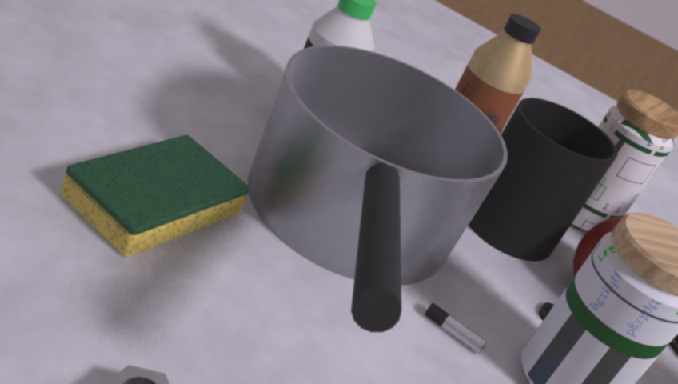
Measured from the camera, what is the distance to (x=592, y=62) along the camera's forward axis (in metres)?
3.806

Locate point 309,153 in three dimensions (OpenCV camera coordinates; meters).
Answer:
(-0.019, -0.025, 0.519)

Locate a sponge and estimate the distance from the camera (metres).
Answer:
(153, 193), 0.506 metres

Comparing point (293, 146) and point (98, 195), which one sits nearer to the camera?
point (98, 195)

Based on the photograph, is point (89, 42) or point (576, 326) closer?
point (576, 326)

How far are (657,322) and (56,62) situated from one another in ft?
1.560

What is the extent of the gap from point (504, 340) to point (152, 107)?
0.321 meters

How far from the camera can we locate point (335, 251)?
0.540m

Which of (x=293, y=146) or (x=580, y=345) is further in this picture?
(x=293, y=146)

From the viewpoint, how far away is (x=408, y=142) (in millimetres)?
667

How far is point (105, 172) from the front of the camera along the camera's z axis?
1.654ft

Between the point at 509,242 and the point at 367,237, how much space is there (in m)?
0.279

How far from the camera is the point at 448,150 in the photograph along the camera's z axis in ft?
2.114

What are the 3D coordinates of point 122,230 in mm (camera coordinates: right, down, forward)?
(-129, 23, 479)

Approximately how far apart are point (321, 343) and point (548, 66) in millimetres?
714

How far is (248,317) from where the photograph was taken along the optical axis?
0.484 metres

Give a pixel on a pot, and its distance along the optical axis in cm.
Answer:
[333, 173], 51.3 cm

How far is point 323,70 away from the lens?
0.623m

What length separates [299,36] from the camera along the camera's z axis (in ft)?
2.797
